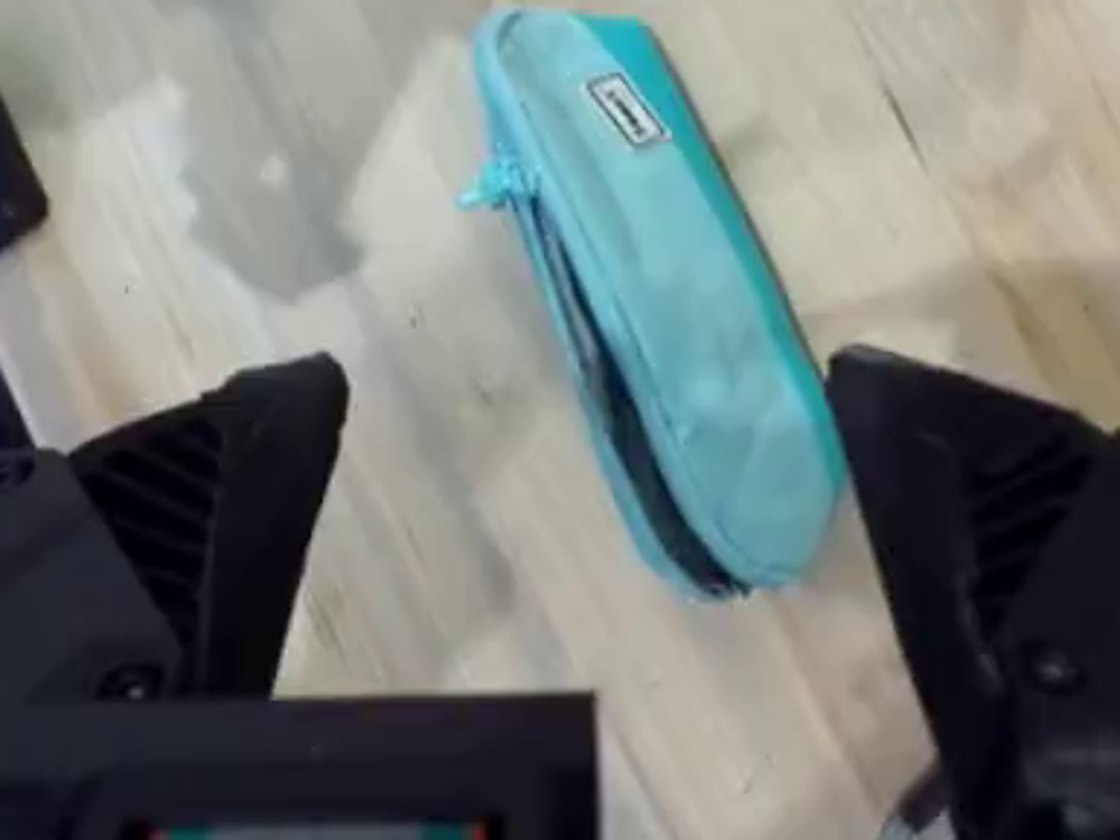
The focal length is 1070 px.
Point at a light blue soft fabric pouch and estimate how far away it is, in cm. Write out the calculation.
Pixel: (603, 172)
Edges: (505, 12), (790, 575)
Span in the image = sqrt((790 - 505)^2 + (575 - 12)^2) = 631 px
True span ≈ 23.2 cm
Distance = focal length * true span / span in the image = 1070 * 23.2 / 631 = 39.3 cm
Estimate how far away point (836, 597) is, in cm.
43.3
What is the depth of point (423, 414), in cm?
48.3
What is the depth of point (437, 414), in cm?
48.1
